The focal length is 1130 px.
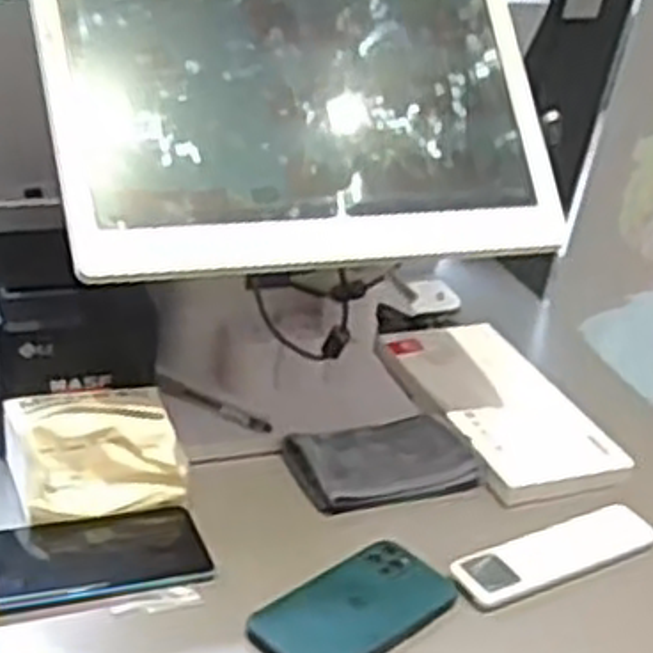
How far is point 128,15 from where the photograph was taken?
844 mm

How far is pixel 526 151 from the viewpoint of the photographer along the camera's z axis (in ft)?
2.997

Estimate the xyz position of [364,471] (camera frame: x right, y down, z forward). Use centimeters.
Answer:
(3.0, 11.2, 87.7)

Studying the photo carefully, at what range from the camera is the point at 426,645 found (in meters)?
0.748

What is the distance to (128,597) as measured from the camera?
74.2 cm

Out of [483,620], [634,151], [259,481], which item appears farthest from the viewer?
[634,151]

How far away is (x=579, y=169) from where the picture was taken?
4.158ft

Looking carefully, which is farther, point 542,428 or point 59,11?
point 542,428

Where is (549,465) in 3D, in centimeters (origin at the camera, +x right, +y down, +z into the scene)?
(17.8, 11.2, 91.5)

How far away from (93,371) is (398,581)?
272 mm

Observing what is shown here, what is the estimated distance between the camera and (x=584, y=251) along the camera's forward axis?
1.375 meters

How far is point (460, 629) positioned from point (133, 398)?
0.947 ft

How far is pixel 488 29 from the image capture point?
93.6cm

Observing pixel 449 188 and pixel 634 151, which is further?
pixel 634 151

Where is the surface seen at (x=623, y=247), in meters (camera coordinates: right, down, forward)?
(0.348, -0.089, 1.389)

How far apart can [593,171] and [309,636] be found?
29.79 inches

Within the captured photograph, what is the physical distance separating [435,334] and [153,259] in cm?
35.5

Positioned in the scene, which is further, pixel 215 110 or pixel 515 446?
pixel 515 446

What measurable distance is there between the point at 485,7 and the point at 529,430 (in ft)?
1.108

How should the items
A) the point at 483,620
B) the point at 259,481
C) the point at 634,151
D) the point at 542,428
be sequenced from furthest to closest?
the point at 634,151 → the point at 542,428 → the point at 259,481 → the point at 483,620

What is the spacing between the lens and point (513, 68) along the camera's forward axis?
3.046 feet

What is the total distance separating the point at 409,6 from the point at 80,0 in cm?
25.2

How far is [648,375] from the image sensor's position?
1483 mm
